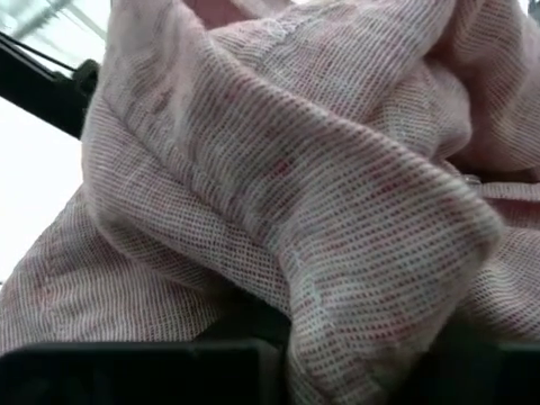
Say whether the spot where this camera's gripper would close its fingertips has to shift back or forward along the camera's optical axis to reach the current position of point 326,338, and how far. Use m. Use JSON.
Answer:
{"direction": "back", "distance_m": 0.050}

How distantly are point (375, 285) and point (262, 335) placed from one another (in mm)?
20

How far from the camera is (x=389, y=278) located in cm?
6.0

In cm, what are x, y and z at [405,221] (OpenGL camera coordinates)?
(2.3, -0.3, -6.2)

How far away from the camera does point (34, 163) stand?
8.373ft

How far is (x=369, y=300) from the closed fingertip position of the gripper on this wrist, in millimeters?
50

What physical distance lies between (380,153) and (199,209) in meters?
0.04

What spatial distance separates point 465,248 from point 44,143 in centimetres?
285.0

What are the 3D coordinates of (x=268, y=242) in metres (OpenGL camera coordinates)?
(0.000, -0.008, -0.075)

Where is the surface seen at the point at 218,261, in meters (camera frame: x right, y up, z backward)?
(-0.011, -0.013, -0.078)

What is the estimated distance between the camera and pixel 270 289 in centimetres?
7.3

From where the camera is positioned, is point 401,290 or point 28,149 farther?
point 28,149

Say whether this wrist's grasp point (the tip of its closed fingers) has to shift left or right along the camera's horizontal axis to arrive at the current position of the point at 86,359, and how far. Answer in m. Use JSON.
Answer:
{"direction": "left", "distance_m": 0.030}

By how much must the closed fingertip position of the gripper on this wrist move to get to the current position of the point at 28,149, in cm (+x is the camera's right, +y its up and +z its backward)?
(-163.4, 37.7, -233.9)

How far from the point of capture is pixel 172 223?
0.08 m

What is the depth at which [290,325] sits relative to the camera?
0.06m

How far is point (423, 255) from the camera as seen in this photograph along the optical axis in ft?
0.20

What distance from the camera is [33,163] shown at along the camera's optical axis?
2550mm

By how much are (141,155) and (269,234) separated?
0.04 meters

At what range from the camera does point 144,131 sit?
0.293 ft

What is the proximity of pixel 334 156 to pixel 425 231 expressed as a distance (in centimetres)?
2.1

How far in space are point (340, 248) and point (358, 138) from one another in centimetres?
2.0

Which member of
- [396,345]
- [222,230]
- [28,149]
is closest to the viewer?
[396,345]

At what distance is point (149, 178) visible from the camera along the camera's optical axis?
0.285 ft

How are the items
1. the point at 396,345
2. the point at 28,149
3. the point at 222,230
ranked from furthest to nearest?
1. the point at 28,149
2. the point at 222,230
3. the point at 396,345
